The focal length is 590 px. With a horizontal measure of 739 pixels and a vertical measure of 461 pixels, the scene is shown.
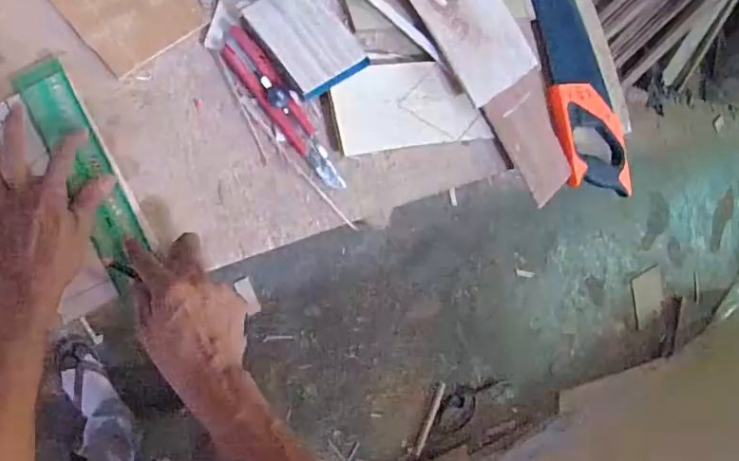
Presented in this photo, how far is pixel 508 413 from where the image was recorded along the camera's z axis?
1.675 m

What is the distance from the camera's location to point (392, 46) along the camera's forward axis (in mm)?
602

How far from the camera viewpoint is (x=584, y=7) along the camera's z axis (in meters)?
0.739

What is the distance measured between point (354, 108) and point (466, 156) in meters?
0.146

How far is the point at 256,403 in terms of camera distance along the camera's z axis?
1.389 feet

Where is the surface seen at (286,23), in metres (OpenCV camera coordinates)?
(-0.065, -0.195, 0.525)

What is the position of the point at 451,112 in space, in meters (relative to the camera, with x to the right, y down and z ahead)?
(0.096, -0.128, 0.632)

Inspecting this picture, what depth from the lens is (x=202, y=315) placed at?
441 millimetres

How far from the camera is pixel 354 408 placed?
144.8 cm

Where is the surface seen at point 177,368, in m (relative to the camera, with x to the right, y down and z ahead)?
(-0.150, 0.109, 0.432)

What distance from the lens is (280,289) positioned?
137.1 cm

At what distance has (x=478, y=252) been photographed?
1629mm

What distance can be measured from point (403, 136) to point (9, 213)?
15.38 inches

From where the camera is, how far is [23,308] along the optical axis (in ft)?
1.199

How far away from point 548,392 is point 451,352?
42.8 centimetres

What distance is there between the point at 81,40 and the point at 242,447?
0.386 metres
